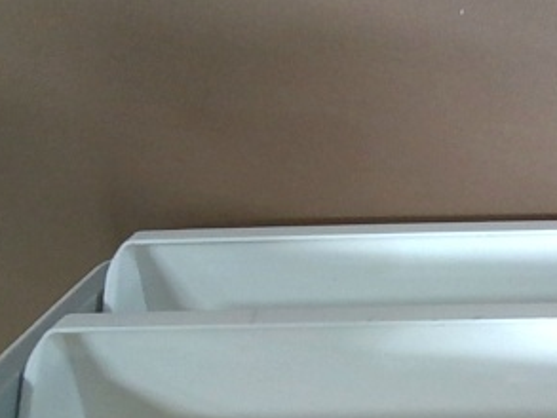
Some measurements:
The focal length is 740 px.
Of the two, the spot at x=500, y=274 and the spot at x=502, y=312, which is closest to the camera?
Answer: spot at x=502, y=312
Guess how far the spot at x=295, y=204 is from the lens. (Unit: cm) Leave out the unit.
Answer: 31.5
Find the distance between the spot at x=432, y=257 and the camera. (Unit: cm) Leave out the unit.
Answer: 29.2
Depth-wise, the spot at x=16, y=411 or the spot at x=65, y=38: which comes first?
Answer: spot at x=16, y=411
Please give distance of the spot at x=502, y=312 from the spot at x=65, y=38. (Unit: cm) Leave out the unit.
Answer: 19.8
